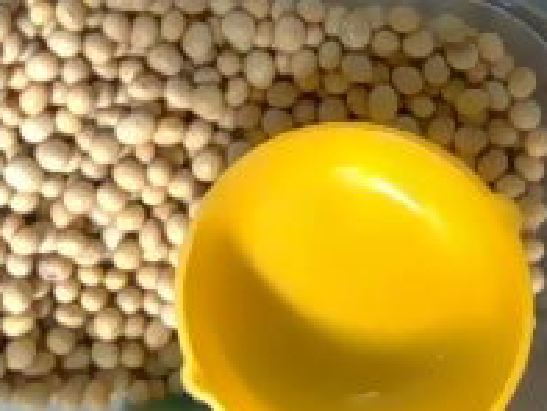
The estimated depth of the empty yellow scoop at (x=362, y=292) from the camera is 18.2 centimetres.
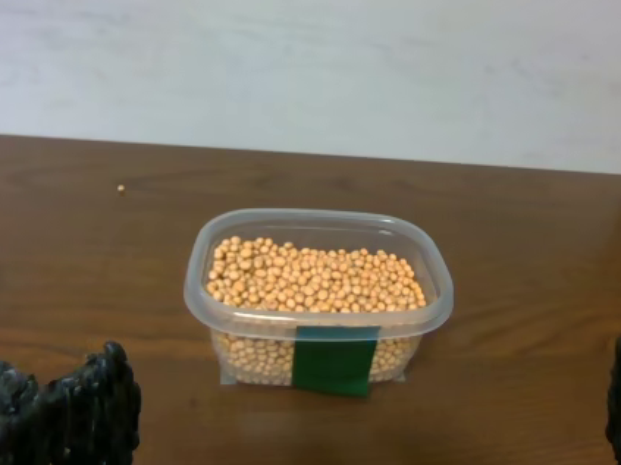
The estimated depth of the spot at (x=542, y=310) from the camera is 38.2 centimetres.
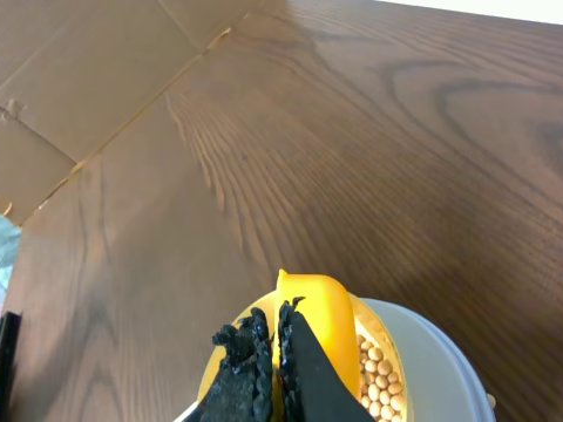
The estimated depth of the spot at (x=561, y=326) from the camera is 21.7 centimetres.
